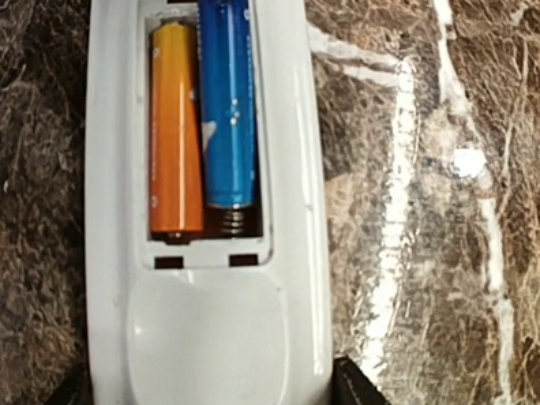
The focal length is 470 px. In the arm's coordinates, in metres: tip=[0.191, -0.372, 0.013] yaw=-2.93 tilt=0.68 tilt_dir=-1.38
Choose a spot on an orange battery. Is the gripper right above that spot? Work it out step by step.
Orange battery: pixel (175, 131)
Where the gripper would land: (215, 384)
Gap right in the picture ≈ -0.007 m
Gap up in the picture ≈ 0.052 m
Picture right, in the arm's axes = (cos(yaw), sin(yaw)) = (cos(-2.93), sin(-2.93)) = (-0.978, -0.210)
Picture up, in the arm's axes = (-sin(yaw), cos(yaw)) = (0.210, -0.978)
Move = gap right * picture right + gap up * picture up = -0.007 * (-0.978, -0.210) + 0.052 * (0.210, -0.978) = (0.018, -0.049) m
Target = tip + move = (0.191, -0.372) + (0.018, -0.049) = (0.209, -0.421) m
Length of the move = sqrt(0.018^2 + (-0.049)^2) = 0.052 m
Lined up (within 0.02 m)? 0.052 >= 0.02, so no
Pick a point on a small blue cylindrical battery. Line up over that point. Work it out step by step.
Small blue cylindrical battery: pixel (225, 29)
Where the gripper would land: (215, 384)
Gap right in the picture ≈ 0.003 m
Gap up in the picture ≈ 0.071 m
Picture right, in the arm's axes = (cos(yaw), sin(yaw)) = (cos(-2.93), sin(-2.93)) = (-0.978, -0.210)
Picture up, in the arm's axes = (-sin(yaw), cos(yaw)) = (0.210, -0.978)
Move = gap right * picture right + gap up * picture up = 0.003 * (-0.978, -0.210) + 0.071 * (0.210, -0.978) = (0.012, -0.070) m
Target = tip + move = (0.191, -0.372) + (0.012, -0.070) = (0.203, -0.442) m
Length of the move = sqrt(0.012^2 + (-0.070)^2) = 0.071 m
Lined up before the move (within 0.02 m)? 0.071 >= 0.02, so no
